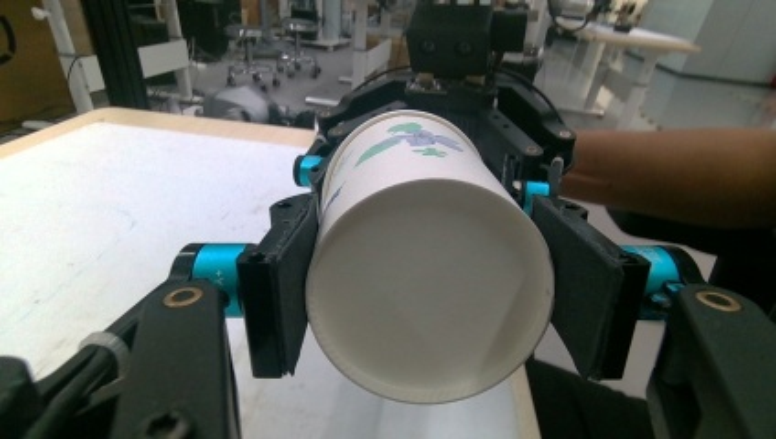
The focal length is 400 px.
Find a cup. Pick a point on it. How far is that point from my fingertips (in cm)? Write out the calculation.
Where the fingertips would meet: pixel (422, 245), depth ~ 11.4 cm
Cup: pixel (431, 293), depth ~ 8.7 cm
Ahead = object depth - fingertip depth = 8.7 - 11.4 = -2.7 cm
Right of the fingertips ~ 0.0 cm
Down from the fingertips ~ 0.9 cm
Distance = sqrt(ahead**2 + right**2 + down**2) = sqrt((-2.7)**2 + 0.0**2 + 0.9**2) = 2.8 cm
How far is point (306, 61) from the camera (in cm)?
358.9
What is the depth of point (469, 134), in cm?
20.7
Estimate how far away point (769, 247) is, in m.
0.320
